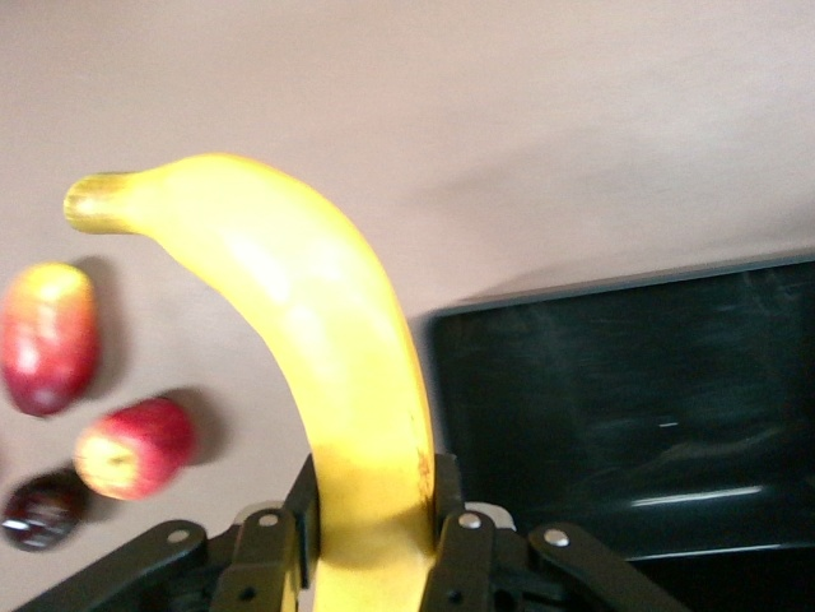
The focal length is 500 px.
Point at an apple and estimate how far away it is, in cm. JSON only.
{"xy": [134, 446], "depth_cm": 34.8}
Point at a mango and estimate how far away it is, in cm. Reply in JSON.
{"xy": [49, 338], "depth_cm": 35.6}
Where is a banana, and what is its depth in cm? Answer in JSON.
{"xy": [318, 332], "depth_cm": 12.0}
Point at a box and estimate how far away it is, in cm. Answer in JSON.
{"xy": [637, 421], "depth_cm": 36.4}
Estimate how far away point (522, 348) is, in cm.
36.6
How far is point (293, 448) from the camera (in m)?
0.401
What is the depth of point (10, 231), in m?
0.399
